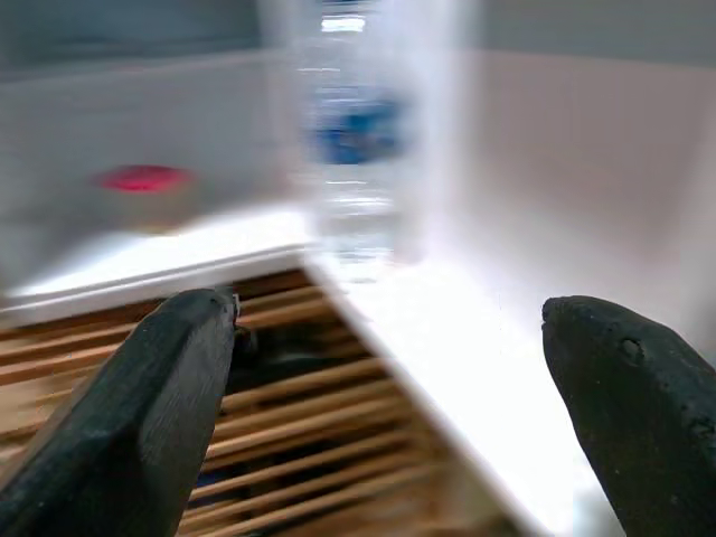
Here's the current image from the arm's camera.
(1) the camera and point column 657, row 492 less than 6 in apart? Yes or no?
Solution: Yes
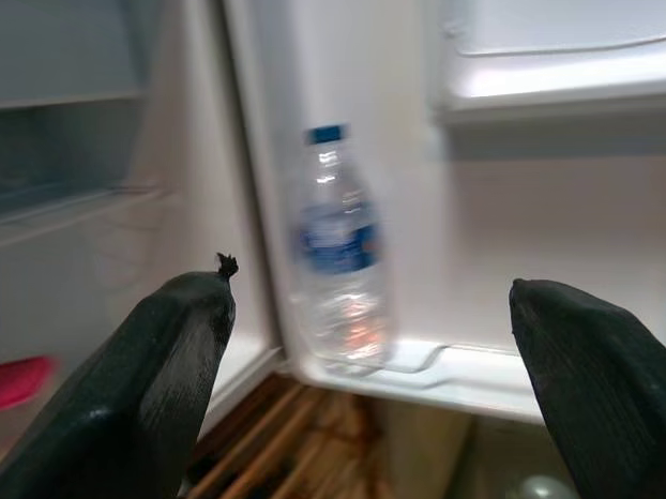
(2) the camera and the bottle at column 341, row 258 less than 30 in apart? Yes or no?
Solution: Yes
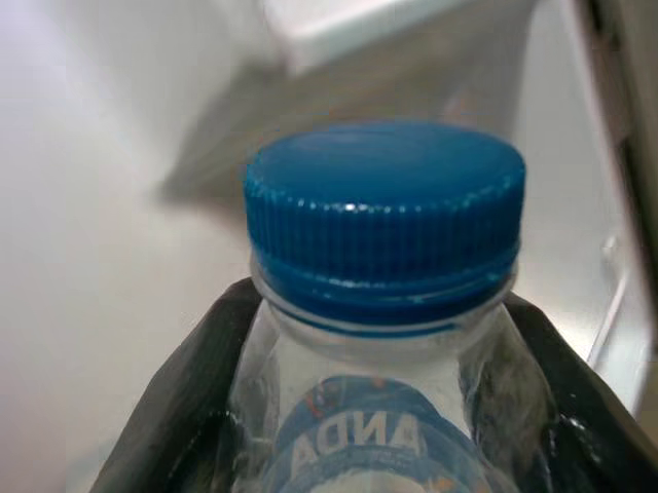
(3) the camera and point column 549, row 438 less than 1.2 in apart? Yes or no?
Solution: No
